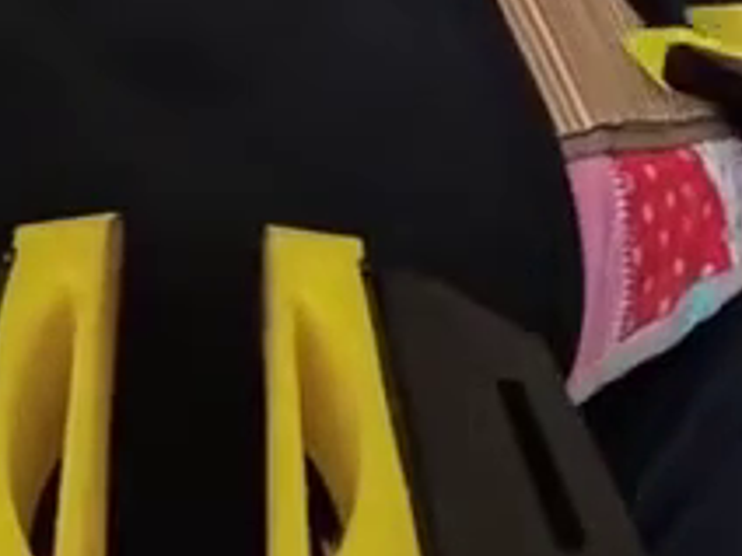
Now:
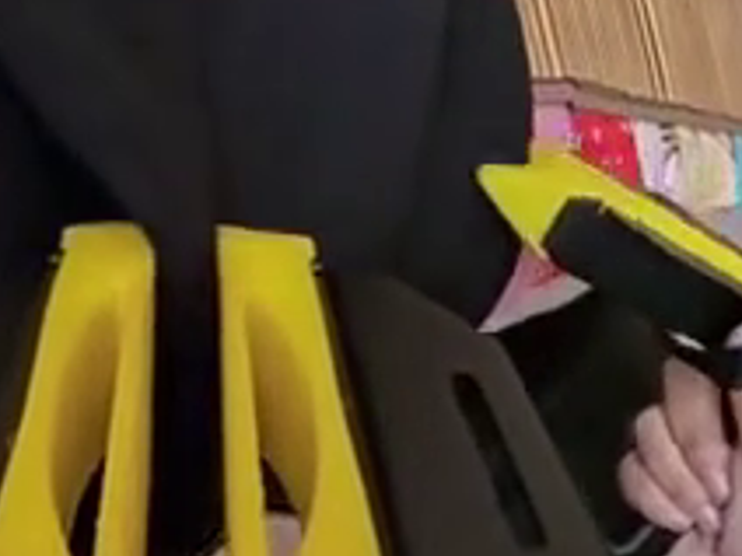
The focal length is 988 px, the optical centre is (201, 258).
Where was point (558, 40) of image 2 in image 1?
[585, 91]
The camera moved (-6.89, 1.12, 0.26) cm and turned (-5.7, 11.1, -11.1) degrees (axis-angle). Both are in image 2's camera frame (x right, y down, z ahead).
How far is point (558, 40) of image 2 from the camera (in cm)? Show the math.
Same point in image 1: (585, 91)
Lens distortion: too large to triangulate
Estimated depth: about 51.2 cm
